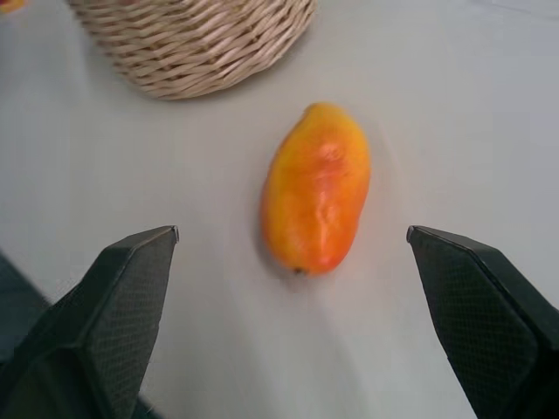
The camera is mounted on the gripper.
> Is the surface at [468, 340] in excess of 200 millimeters from the lens? Answer in JSON.
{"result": false}
> Find the distance between the surface at [210, 77] and the camera. [millimetres] Answer in JSON.
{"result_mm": 258}
> I'm trying to figure out if the surface at [212, 394] or the surface at [265, 47] is closer to the camera. Which? Answer in JSON.
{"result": "surface at [212, 394]"}
> In this picture, how far from the camera is the surface at [307, 290]? [millimetres] Answer in JSON.
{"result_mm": 196}
> So how far away from us is the surface at [238, 303] in this picture? [millimetres] Answer in JSON.
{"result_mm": 200}
